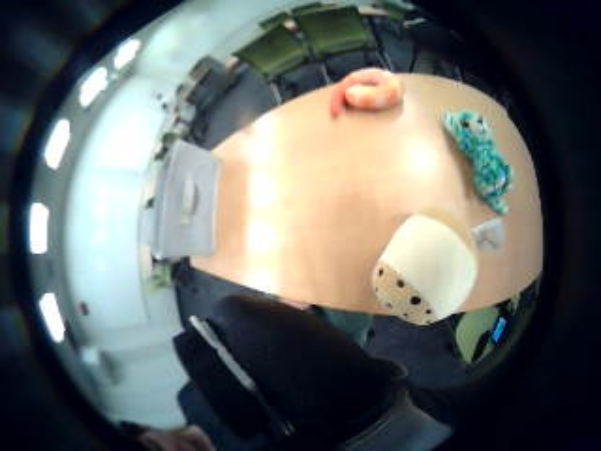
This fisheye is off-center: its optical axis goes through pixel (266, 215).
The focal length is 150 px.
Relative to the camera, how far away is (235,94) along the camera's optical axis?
209.3cm

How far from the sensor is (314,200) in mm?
251

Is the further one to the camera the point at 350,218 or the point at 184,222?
the point at 184,222

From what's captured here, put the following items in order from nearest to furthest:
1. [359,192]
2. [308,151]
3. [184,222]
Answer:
1. [359,192]
2. [308,151]
3. [184,222]

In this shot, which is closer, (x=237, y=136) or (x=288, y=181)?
(x=288, y=181)

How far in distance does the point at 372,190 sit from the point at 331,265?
0.448 ft

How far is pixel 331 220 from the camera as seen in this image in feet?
0.75

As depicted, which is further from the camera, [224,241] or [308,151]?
[224,241]

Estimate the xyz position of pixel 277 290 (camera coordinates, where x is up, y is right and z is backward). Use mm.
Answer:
(-154, 20, -281)

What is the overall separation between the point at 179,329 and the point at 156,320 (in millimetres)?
560

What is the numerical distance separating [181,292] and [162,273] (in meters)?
0.58

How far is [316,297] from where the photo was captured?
22.9cm

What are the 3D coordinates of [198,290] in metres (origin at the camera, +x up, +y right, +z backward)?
(-1.124, -1.041, -1.912)

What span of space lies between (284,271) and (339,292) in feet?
0.36

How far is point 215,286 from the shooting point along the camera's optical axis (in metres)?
1.65

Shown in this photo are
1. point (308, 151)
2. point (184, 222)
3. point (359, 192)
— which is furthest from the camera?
point (184, 222)

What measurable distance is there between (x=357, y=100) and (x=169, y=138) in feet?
10.21

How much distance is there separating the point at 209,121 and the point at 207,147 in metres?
0.79

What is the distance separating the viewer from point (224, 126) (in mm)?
2074

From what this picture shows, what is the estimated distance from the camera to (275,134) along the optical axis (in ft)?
1.07

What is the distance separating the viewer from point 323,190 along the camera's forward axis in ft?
0.79

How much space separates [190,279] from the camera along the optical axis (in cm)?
208.8

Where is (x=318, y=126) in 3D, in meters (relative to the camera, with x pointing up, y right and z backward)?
(0.180, 0.102, -0.255)
